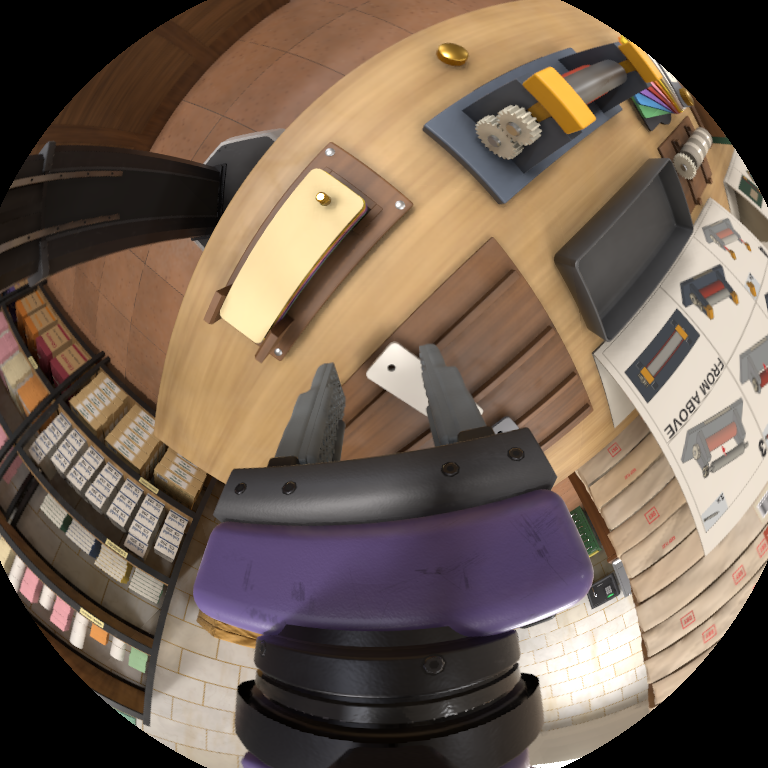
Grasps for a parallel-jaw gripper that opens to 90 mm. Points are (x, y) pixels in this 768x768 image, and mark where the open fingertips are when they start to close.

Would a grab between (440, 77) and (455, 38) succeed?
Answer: Yes

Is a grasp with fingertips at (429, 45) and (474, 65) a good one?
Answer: Yes

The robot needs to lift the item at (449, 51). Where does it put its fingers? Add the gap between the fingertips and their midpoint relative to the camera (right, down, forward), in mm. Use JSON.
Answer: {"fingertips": [[422, 48], [477, 67]], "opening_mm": 47, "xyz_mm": [54, -263, 72]}

